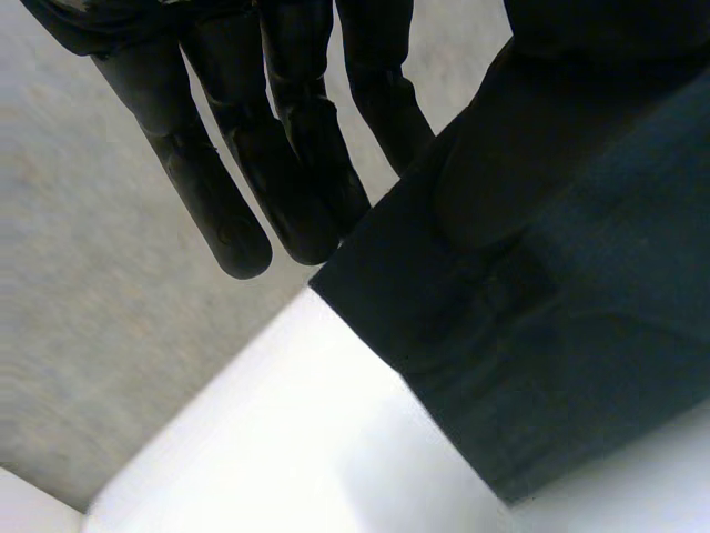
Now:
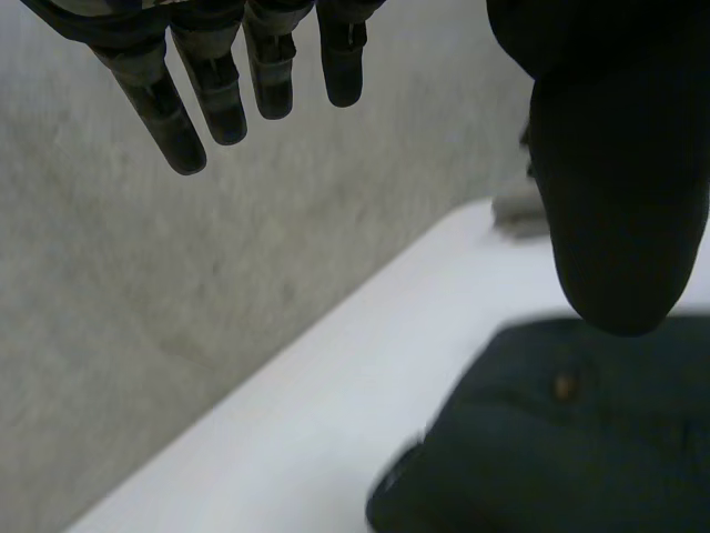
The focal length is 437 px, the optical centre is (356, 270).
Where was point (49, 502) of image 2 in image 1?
[245, 316]
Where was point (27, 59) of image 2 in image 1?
out of view
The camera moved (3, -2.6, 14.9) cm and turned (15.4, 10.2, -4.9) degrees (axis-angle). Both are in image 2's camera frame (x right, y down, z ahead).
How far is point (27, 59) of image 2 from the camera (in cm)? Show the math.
Match in image 1: out of view, so can't triangulate
Estimated depth ~ 51.7 cm
